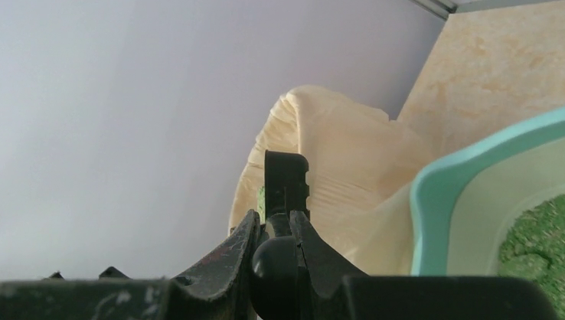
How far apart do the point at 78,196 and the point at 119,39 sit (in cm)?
34.2

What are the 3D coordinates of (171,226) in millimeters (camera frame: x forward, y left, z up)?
(776, 259, -157)

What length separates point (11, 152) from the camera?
2.176 feet

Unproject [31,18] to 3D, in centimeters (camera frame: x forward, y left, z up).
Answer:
(60.2, 44.9, 25.3)

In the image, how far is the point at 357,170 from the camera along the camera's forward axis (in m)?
0.367

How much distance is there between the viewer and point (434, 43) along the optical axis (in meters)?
0.749

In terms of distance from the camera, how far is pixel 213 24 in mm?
658

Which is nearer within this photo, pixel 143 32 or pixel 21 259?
pixel 143 32

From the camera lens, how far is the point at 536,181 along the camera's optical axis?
0.367 metres

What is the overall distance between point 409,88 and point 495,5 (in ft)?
0.774

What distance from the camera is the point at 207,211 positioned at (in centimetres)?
78.0

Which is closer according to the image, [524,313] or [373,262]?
[524,313]

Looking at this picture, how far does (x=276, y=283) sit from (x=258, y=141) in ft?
1.542

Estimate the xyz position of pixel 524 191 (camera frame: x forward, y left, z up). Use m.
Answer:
(0.383, -0.287, -0.038)

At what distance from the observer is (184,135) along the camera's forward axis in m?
0.714

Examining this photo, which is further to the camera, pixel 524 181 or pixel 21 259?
pixel 21 259

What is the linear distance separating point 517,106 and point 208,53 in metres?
0.545

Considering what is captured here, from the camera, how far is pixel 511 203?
395mm

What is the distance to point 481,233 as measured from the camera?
0.400 m

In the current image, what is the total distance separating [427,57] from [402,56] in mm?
63

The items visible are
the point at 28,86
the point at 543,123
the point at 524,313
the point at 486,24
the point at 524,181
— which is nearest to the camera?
the point at 524,313

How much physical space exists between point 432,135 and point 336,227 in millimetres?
389

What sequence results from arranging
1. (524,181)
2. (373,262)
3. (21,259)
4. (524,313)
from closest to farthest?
(524,313)
(373,262)
(524,181)
(21,259)
